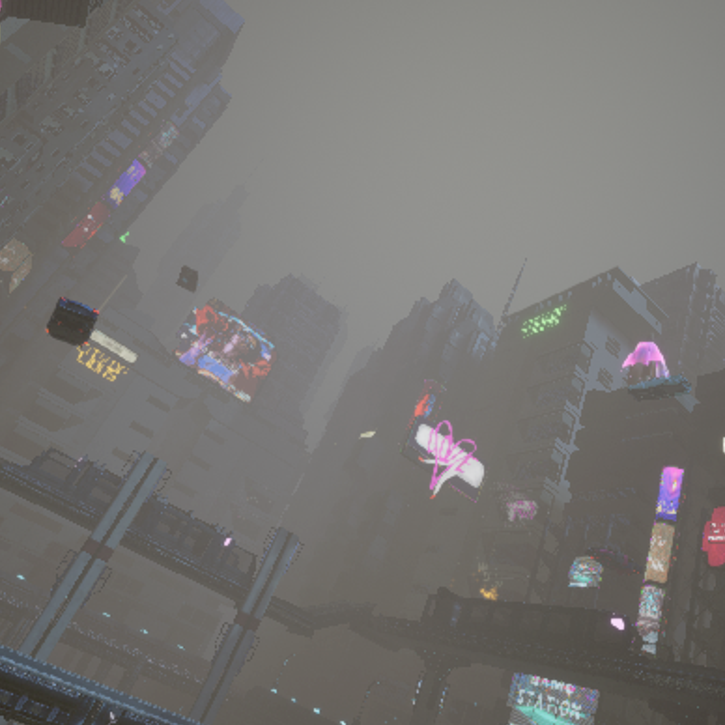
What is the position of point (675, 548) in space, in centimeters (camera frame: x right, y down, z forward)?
(2714, 1622, 4953)

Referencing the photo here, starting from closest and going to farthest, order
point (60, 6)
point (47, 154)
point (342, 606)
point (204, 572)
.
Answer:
point (60, 6) → point (204, 572) → point (342, 606) → point (47, 154)

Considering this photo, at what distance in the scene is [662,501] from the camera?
53829 mm

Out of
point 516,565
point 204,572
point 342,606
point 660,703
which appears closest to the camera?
point 660,703

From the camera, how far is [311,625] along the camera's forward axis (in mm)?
56090

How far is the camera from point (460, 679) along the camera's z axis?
216 feet

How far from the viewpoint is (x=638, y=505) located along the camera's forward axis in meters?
56.5

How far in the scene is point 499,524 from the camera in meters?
76.4

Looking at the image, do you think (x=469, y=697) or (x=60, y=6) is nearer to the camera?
(x=60, y=6)

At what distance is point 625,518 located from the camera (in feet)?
186

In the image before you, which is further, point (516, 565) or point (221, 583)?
point (516, 565)

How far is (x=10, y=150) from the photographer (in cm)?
7219

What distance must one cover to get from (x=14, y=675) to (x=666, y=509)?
56.7 m

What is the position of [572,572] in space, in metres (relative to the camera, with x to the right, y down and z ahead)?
(19.88, 19.93, 54.24)

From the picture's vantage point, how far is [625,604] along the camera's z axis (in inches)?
2049

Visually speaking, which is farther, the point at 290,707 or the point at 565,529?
the point at 290,707

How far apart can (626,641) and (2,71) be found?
235ft

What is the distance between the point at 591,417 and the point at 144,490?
157 feet

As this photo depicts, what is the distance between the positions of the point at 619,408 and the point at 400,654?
42.3 metres

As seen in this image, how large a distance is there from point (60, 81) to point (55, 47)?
658 inches

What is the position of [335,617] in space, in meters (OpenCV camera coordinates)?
(-2.48, 25.35, 57.85)

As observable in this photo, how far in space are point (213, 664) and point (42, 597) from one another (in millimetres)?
42409

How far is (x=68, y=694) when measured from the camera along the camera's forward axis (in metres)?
25.0
